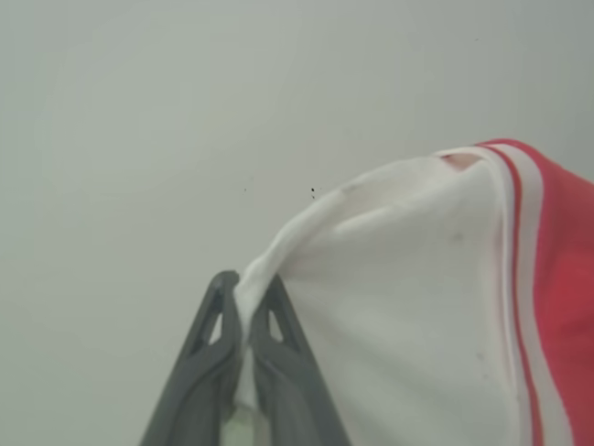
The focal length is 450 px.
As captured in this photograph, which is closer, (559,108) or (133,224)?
(133,224)

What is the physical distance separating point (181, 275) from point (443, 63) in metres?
0.413

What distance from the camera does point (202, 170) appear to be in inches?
18.57

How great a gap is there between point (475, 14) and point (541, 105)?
0.502 ft

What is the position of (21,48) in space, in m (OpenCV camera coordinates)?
(-0.261, -0.166, 0.415)

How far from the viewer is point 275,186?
514 millimetres

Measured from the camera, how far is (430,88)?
1.915 feet

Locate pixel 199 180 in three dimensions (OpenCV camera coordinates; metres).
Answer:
(-0.104, -0.044, 0.471)

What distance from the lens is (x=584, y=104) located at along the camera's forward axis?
25.44 inches

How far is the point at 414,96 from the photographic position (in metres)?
0.577

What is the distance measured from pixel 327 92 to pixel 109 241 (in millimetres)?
294

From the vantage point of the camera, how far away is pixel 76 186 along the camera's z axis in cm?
43.3

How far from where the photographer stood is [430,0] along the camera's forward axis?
56.3 cm

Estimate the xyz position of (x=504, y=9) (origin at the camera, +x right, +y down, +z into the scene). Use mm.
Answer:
(262, -270, 598)

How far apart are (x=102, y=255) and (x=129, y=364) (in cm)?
12.1

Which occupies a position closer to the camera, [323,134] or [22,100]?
[22,100]

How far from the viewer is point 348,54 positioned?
1.751 ft

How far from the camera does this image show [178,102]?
457mm

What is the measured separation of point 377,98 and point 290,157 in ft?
0.442

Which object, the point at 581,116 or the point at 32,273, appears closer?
the point at 32,273

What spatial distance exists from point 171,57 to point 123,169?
0.403 ft
